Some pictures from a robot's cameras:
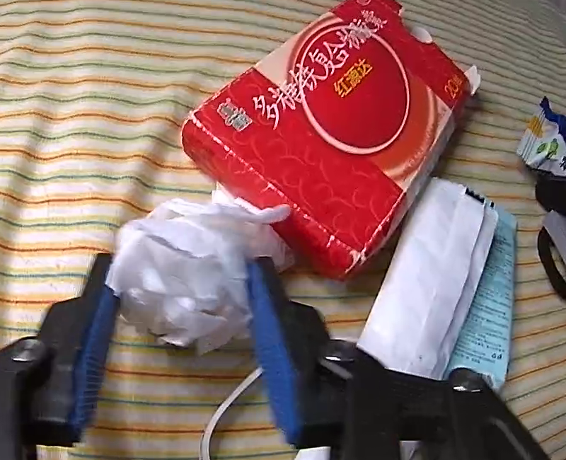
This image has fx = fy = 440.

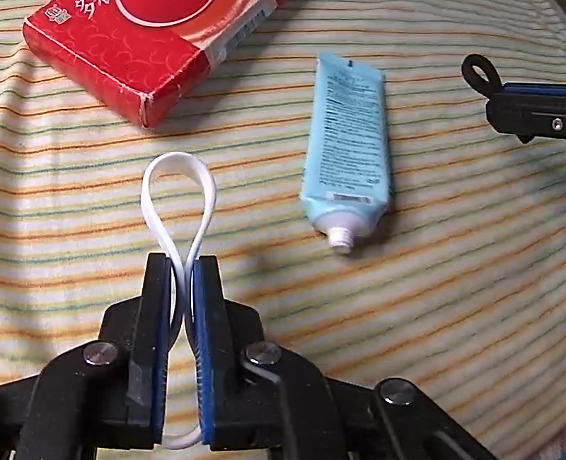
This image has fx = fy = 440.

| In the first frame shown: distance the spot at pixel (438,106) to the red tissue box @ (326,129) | 60mm |
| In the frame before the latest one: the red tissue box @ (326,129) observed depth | 149mm |
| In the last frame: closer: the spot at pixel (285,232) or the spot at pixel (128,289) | The spot at pixel (128,289) |
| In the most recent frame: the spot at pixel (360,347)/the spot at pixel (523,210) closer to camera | The spot at pixel (360,347) |
